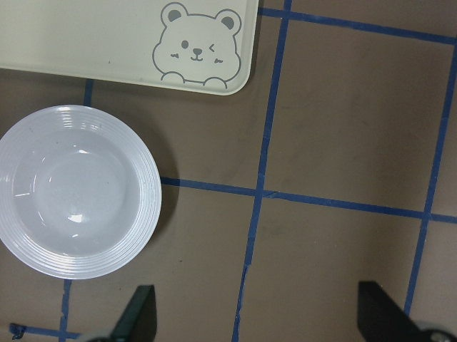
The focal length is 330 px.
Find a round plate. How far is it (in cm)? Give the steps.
Pixel: (75, 191)
Edges: (81, 105), (81, 279)
Size in the image = 279 - 105 = 174 px
True size ≈ 22.5 cm
Distance = focal length * true size / size in the image = 330 * 22.5 / 174 = 42.7 cm
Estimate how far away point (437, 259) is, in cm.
47.2
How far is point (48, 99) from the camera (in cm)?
44.0
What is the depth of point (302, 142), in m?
0.452
